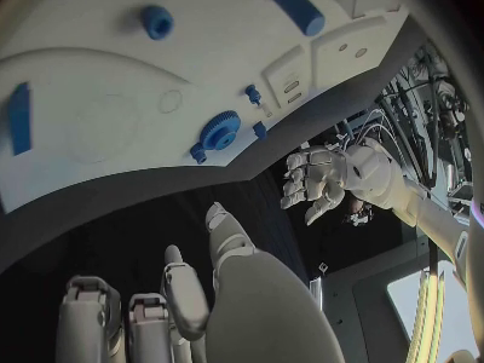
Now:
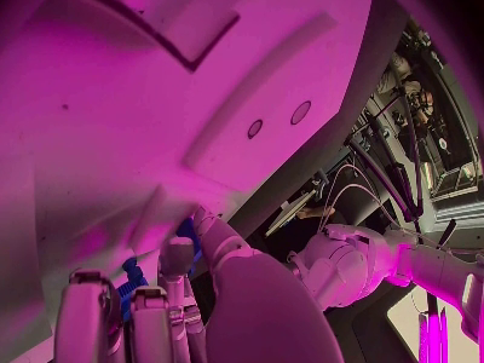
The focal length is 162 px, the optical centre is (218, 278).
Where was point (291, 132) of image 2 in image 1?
[352, 62]
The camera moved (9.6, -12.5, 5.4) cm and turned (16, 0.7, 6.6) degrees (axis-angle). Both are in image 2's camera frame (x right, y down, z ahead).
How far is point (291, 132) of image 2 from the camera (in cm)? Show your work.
In image 1: (352, 62)
Lens distortion: too large to triangulate
Depth by eye ≈ 11.7 cm
